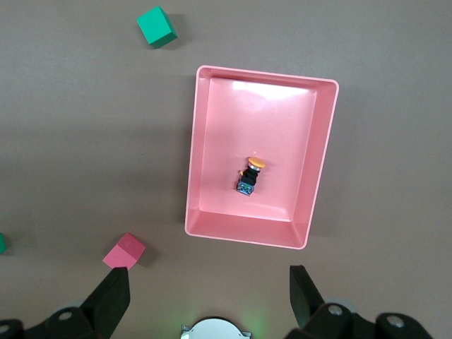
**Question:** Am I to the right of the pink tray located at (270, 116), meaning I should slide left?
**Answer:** No

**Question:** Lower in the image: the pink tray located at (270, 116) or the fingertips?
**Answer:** The fingertips

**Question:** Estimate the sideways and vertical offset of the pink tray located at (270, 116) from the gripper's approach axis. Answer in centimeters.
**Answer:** Right 10.4 centimeters, then up 12.4 centimeters

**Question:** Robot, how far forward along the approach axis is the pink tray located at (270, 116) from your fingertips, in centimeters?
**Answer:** 41.9 centimeters

